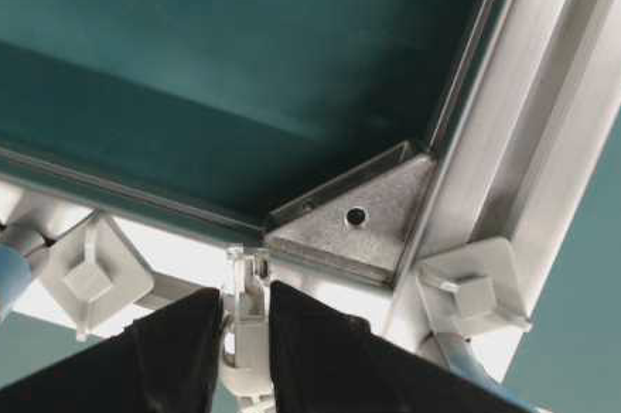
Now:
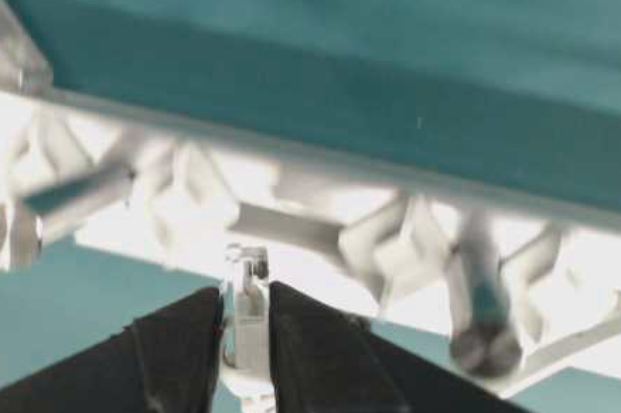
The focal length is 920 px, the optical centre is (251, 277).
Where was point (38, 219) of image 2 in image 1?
moved
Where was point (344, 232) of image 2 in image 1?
out of view
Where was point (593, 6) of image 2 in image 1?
out of view
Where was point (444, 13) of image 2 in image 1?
out of view
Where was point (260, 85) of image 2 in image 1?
out of view
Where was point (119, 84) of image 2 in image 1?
out of view
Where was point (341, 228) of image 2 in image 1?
out of view
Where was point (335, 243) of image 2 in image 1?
out of view
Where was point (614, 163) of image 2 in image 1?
out of view
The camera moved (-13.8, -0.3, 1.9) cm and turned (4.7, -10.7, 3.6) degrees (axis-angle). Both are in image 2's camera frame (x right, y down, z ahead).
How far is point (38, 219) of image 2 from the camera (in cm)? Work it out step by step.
Same point in image 1: it moved, so can't triangulate
Estimated depth ≈ 15.8 cm
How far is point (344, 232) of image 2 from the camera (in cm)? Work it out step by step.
Same point in image 1: out of view, so can't triangulate
Estimated depth ≈ 19.7 cm
